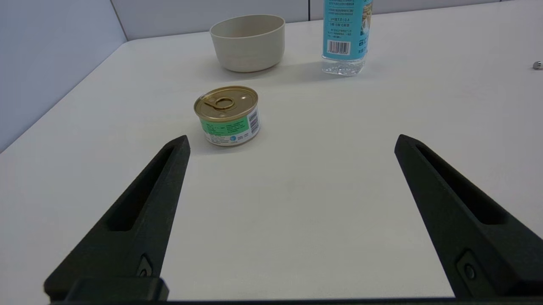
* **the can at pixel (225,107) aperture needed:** 6.0 cm
